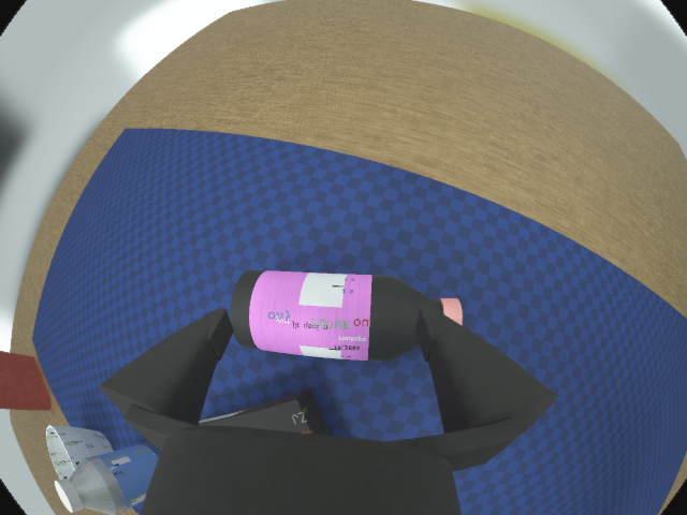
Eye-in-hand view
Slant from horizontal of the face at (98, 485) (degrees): 58 degrees
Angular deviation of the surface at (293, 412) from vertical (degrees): 90 degrees
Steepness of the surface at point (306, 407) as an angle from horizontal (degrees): 89 degrees
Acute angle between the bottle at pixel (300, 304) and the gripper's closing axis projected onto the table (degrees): 5 degrees
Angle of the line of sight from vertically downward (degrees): 20 degrees
